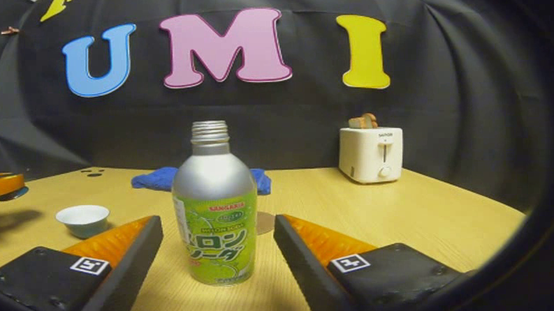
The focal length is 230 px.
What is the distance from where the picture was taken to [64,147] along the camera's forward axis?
1.622 ft

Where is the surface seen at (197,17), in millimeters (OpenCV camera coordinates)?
(-205, -459, 500)

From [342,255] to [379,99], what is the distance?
653 millimetres

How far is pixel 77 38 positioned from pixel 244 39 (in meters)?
0.59

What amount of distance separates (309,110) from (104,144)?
677 millimetres

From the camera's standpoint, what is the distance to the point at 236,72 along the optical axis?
0.57 metres

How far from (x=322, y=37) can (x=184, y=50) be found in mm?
408

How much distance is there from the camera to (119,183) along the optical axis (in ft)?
1.60

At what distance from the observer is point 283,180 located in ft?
1.91

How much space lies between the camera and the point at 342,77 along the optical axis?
1.976ft

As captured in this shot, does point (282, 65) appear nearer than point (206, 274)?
No

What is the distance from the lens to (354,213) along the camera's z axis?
0.37 metres

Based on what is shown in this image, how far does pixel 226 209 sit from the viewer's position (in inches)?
5.64

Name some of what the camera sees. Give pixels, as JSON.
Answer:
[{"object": "teacup", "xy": [83, 219]}]

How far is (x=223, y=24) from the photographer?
1.711 ft

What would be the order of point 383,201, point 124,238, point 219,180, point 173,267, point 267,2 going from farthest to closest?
1. point 267,2
2. point 383,201
3. point 173,267
4. point 219,180
5. point 124,238

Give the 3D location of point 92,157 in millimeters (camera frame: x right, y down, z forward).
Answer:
(-621, 21, 567)

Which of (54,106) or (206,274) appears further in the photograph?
(54,106)
